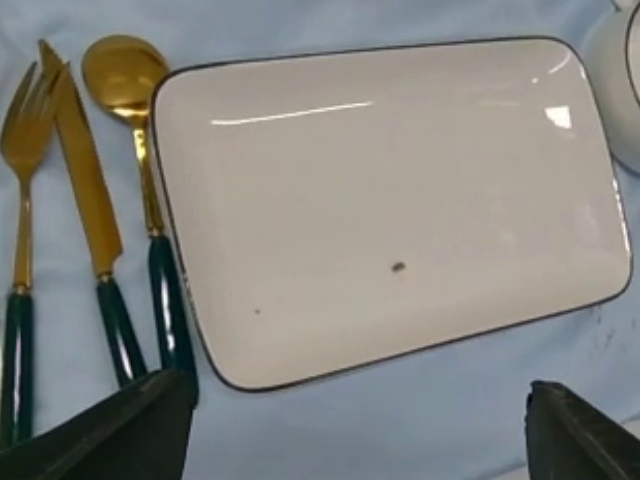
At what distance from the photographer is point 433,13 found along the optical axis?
1.525 feet

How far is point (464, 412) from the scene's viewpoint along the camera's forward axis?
1.376 ft

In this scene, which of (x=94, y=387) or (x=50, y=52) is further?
(x=50, y=52)

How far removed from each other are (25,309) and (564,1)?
353 mm

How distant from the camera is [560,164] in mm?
452

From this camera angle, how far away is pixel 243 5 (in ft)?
1.41

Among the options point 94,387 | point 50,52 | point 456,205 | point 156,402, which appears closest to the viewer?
point 156,402

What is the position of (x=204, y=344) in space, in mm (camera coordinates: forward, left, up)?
(362, 51, -47)

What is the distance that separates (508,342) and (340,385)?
0.10 m

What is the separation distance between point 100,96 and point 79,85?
0.01 meters

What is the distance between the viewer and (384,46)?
17.77 inches

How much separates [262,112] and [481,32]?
15.5 centimetres

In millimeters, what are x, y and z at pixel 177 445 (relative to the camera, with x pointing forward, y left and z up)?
(143, 25, -36)

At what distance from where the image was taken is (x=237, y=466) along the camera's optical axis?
0.38 metres

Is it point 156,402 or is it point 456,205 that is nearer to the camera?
point 156,402

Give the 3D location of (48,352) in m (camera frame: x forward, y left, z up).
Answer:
(0.364, 0.118, -0.050)

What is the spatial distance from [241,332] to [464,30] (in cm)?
22.2

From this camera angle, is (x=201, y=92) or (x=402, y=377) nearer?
(x=201, y=92)

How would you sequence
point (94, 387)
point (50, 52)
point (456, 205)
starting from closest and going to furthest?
point (94, 387) < point (50, 52) < point (456, 205)

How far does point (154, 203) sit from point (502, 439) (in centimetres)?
21.6

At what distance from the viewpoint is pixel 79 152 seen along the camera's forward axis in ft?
1.26

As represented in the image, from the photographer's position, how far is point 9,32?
38.5cm

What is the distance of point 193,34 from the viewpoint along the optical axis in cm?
41.8
